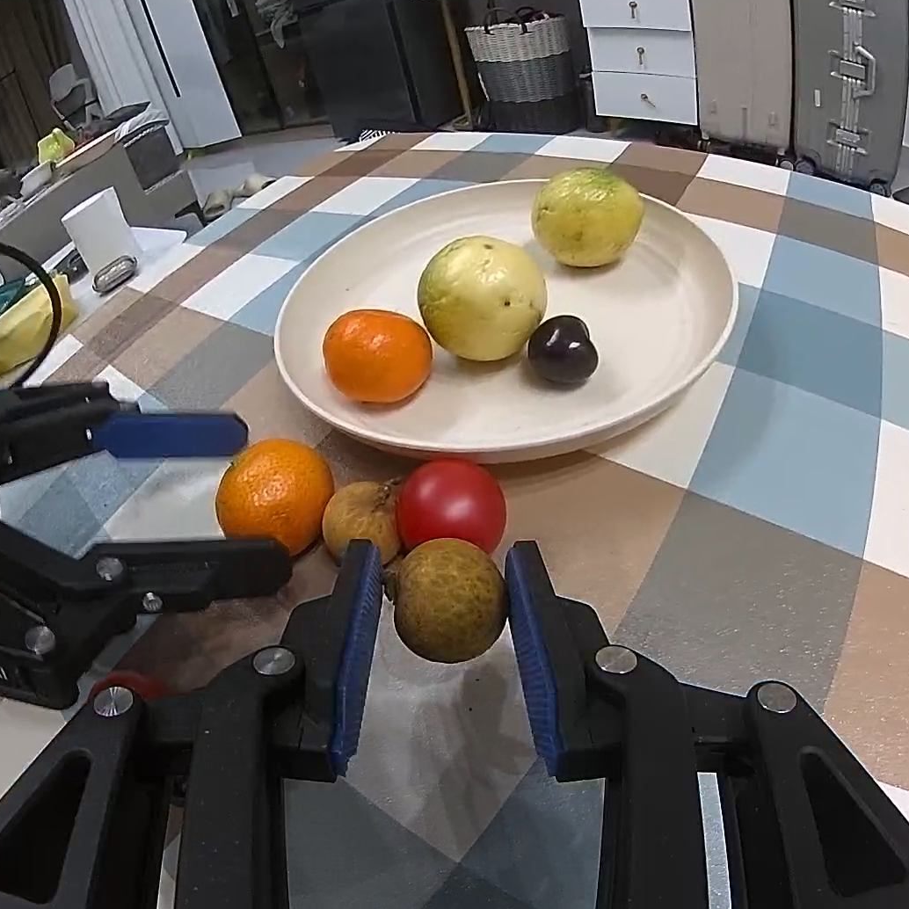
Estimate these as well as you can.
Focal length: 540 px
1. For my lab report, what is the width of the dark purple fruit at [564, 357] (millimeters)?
24 mm
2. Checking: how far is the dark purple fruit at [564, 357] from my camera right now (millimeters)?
195 mm
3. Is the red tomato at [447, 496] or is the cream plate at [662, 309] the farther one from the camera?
the cream plate
